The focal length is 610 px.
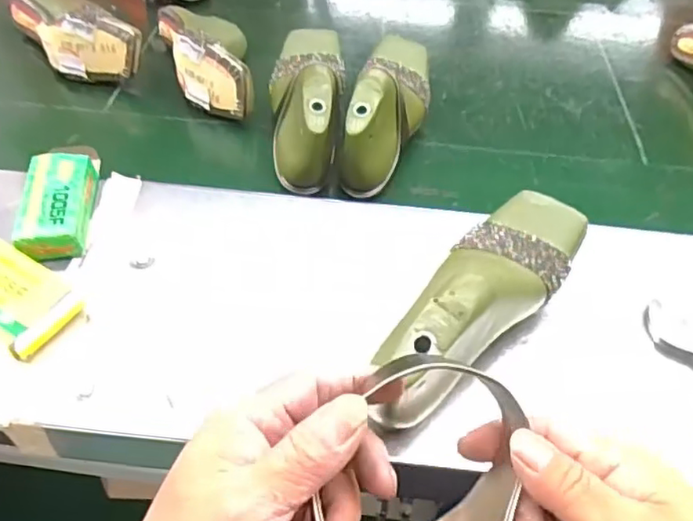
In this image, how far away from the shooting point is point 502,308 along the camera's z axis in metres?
0.413

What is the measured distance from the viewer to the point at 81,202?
51.8 cm

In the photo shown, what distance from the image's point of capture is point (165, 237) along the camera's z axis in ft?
1.728

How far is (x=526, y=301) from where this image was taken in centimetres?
43.7

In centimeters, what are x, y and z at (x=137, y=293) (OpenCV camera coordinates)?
(-16.8, 2.6, 49.1)

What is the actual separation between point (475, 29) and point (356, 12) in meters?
0.175

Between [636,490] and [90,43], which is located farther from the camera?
[90,43]

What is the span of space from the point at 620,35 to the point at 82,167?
75.8 cm

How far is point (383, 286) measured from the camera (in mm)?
513

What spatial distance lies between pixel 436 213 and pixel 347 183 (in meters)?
0.122

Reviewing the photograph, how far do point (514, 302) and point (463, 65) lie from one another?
1.622 feet

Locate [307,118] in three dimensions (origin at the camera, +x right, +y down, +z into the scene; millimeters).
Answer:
(-36, -131, 567)

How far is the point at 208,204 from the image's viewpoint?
55.1cm

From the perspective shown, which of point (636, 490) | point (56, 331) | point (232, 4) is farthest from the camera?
point (232, 4)

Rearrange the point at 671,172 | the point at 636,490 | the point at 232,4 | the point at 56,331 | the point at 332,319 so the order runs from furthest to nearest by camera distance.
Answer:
the point at 232,4 > the point at 671,172 > the point at 332,319 > the point at 56,331 > the point at 636,490

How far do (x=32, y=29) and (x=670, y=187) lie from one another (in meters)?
0.777

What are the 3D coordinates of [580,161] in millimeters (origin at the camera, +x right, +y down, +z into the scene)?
(265, -112, 691)

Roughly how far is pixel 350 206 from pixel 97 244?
22.0 cm

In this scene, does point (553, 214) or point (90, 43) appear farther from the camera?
point (90, 43)

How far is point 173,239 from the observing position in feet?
1.729

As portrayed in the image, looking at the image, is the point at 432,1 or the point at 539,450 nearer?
the point at 539,450

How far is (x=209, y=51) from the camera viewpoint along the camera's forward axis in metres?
0.660

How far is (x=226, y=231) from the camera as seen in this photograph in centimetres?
53.8
